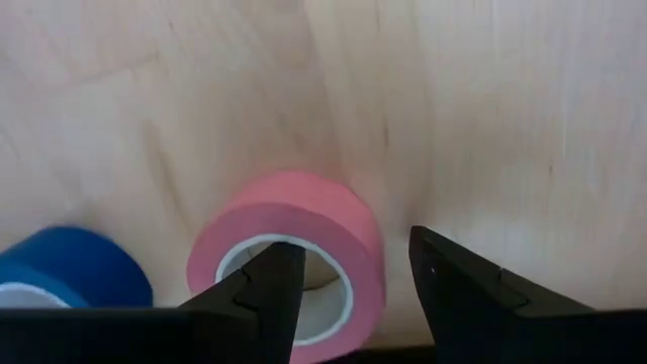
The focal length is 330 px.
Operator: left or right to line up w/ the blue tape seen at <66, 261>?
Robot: Left
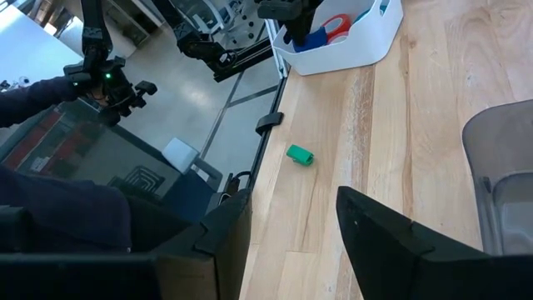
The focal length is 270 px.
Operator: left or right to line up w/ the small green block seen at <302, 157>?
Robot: Right
